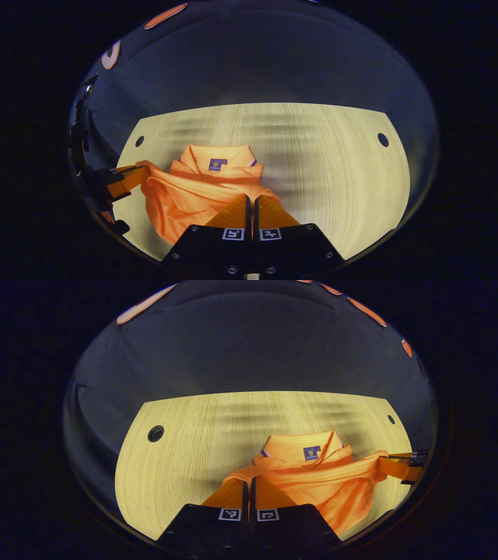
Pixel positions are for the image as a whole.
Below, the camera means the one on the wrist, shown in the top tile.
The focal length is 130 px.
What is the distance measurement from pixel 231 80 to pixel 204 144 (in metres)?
0.192

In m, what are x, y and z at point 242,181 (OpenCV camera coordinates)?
(-0.014, 0.084, 0.234)

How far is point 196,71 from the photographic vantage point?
23.1 cm

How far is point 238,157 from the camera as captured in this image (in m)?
0.259

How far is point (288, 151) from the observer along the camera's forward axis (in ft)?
0.879

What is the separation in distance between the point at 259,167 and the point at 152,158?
332 millimetres

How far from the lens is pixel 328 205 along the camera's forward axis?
19.9 centimetres

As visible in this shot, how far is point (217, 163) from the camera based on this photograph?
0.260 m

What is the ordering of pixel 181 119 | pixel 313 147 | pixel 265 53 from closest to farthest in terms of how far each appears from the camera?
pixel 265 53 < pixel 313 147 < pixel 181 119

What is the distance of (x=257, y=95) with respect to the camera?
1.040 ft

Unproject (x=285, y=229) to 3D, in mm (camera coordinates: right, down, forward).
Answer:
(25, 68, 65)

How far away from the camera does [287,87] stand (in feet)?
0.934

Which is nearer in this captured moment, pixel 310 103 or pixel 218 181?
pixel 218 181

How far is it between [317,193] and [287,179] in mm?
79

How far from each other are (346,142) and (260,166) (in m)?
0.244

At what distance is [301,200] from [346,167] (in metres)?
0.148

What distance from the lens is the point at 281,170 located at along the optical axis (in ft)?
0.816

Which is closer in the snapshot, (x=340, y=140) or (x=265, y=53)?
(x=265, y=53)

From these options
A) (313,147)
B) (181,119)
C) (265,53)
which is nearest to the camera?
(265,53)

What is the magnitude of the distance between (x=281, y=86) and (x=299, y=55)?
109 mm

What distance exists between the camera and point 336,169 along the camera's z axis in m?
0.231

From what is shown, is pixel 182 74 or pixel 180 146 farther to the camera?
pixel 180 146

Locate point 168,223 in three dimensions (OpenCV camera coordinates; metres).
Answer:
(-0.170, 0.192, 0.167)
